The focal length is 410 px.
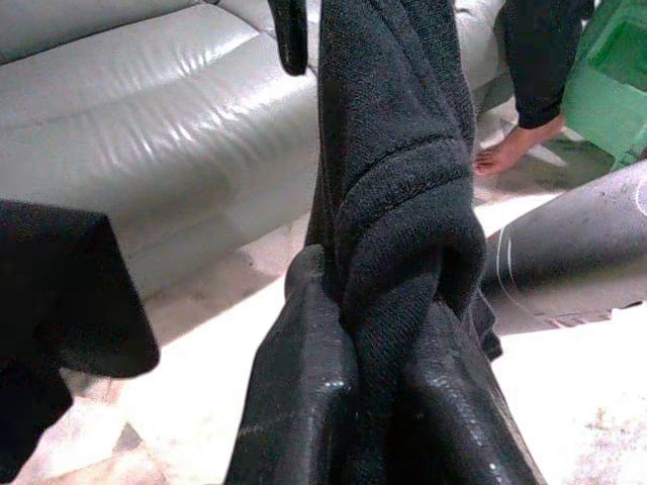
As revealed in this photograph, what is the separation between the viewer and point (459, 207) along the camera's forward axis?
6.2 centimetres

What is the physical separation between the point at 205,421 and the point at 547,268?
0.704 m

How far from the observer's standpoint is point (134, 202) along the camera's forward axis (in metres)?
0.625

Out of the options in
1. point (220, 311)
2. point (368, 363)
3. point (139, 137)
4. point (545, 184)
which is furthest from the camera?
point (545, 184)

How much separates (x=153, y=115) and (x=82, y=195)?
0.170 metres

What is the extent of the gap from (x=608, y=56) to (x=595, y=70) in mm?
66

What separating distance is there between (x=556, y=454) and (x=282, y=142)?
0.760 meters

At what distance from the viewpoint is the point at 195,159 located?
0.650 m

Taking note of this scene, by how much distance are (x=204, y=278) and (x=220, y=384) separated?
23.8cm

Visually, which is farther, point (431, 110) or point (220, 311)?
point (220, 311)

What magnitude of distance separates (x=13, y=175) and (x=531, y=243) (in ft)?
2.217

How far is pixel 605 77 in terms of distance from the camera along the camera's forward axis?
96.2cm

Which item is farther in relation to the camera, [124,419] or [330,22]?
[124,419]

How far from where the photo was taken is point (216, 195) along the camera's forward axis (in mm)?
710

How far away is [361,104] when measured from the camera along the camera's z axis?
73 millimetres

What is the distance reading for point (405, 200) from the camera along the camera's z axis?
0.062 m

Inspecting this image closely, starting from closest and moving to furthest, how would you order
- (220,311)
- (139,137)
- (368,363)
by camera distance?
1. (368,363)
2. (139,137)
3. (220,311)

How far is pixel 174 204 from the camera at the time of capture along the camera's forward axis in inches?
26.17

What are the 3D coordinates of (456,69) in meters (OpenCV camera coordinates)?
(0.025, -0.033, 0.078)

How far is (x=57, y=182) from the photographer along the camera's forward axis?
583mm

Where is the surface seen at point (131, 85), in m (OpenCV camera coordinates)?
(-0.351, -0.283, 0.727)

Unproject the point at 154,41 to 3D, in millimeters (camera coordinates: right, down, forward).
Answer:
(-349, -405, 815)

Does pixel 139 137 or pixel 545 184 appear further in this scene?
pixel 545 184
